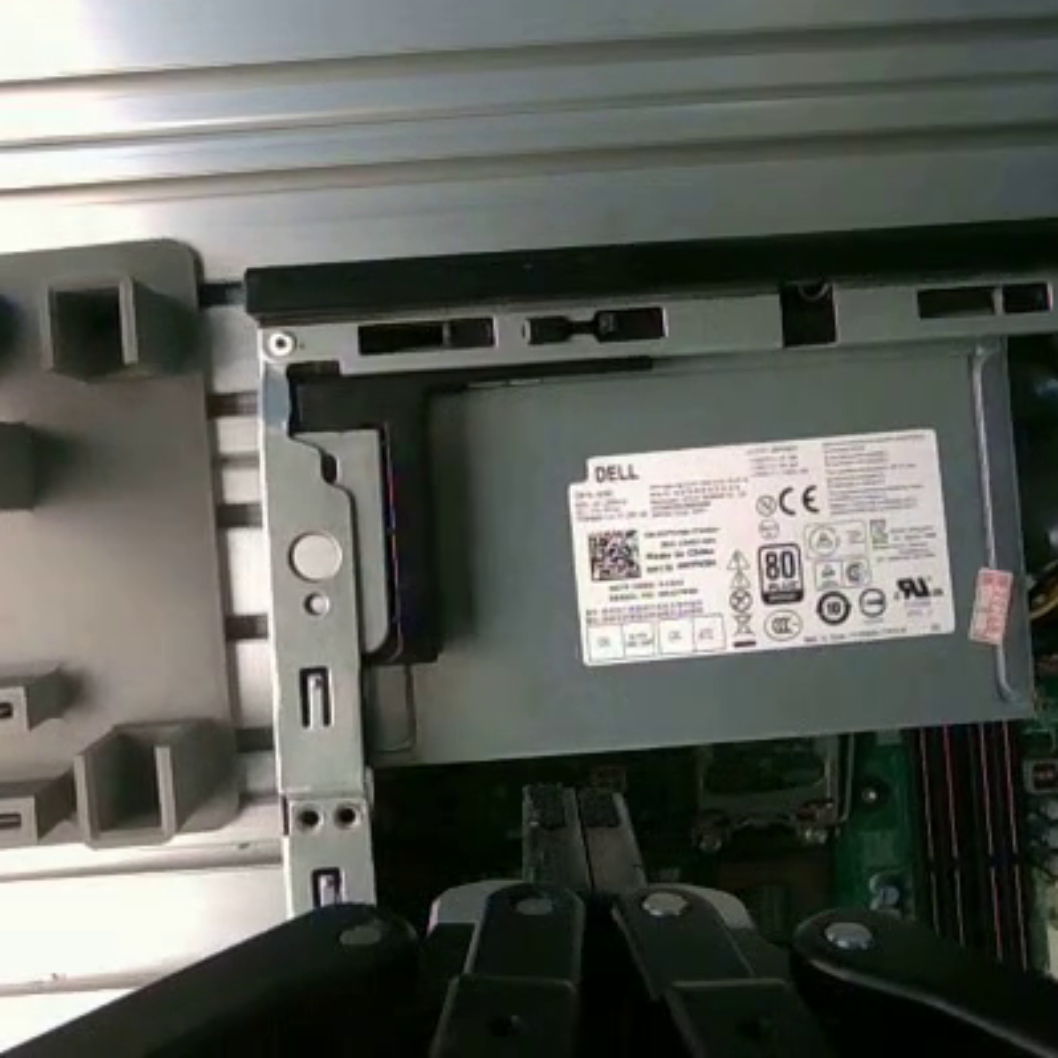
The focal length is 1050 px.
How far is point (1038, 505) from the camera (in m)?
0.366
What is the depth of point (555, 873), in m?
0.130
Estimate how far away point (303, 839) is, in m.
0.197
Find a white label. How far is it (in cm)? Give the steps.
Pixel: (810, 542)
Edges: (577, 563), (944, 531)
Apparent size = sqrt((944 - 577)**2 + (563 - 531)**2) = 368 px
Actual size ~ 7.6 cm
Depth = focal length * actual size / apparent size = 1050 * 7.6 / 368 = 21.7 cm
